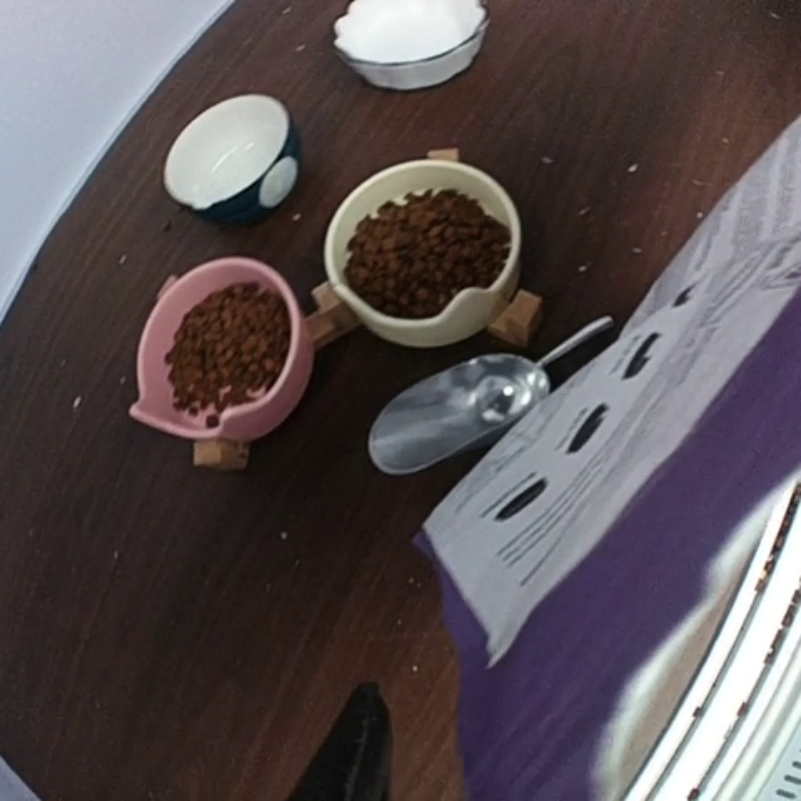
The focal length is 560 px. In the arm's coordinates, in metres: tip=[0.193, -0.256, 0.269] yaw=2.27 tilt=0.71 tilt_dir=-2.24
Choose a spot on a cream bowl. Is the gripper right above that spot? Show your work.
Cream bowl: at (471, 309)
Going straight down, the gripper lands at: (502, 609)
Gap right in the image ≈ -0.012 m
Gap up in the image ≈ 0.177 m
Image right, in the arm's axes = (cos(yaw), sin(yaw)) = (cos(2.27), sin(2.27)) = (-0.644, 0.765)
Image up, in the arm's axes = (-sin(yaw), cos(yaw)) = (-0.765, -0.644)
Move = gap right × image right + gap up × image up = -0.012 × (-0.644, 0.765) + 0.177 × (-0.765, -0.644) = (-0.128, -0.123) m
Goal = tip + move = (0.193, -0.256) + (-0.128, -0.123) = (0.065, -0.379) m
Distance to move = √((-0.128)² + (-0.123)²) = 0.178 m
Lined up (within 0.02 m)? 0.178 ≥ 0.02, so no
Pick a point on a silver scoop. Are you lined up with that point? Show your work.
Silver scoop: at (456, 409)
Going straight down, the gripper lands at: (502, 609)
Gap right in the image ≈ -0.023 m
Gap up in the image ≈ 0.120 m
Image right, in the arm's axes = (cos(yaw), sin(yaw)) = (cos(2.27), sin(2.27)) = (-0.644, 0.765)
Image up, in the arm's axes = (-sin(yaw), cos(yaw)) = (-0.765, -0.644)
Move = gap right × image right + gap up × image up = -0.023 × (-0.644, 0.765) + 0.120 × (-0.765, -0.644) = (-0.077, -0.095) m
Goal = tip + move = (0.193, -0.256) + (-0.077, -0.095) = (0.116, -0.351) m
Distance to move = √((-0.077)² + (-0.095)²) = 0.122 m
Lined up (within 0.02 m)? 0.122 ≥ 0.02, so no
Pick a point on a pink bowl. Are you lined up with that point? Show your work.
Pink bowl: at (249, 421)
Going straight down, the gripper lands at: (502, 609)
Gap right in the image ≈ -0.150 m
Gap up in the image ≈ 0.114 m
Image right, in the arm's axes = (cos(yaw), sin(yaw)) = (cos(2.27), sin(2.27)) = (-0.644, 0.765)
Image up, in the arm's axes = (-sin(yaw), cos(yaw)) = (-0.765, -0.644)
Move = gap right × image right + gap up × image up = -0.150 × (-0.644, 0.765) + 0.114 × (-0.765, -0.644) = (0.009, -0.188) m
Goal = tip + move = (0.193, -0.256) + (0.009, -0.188) = (0.202, -0.444) m
Distance to move = √(0.009² + (-0.188)²) = 0.188 m
Lined up (within 0.02 m)? 0.188 ≥ 0.02, so no
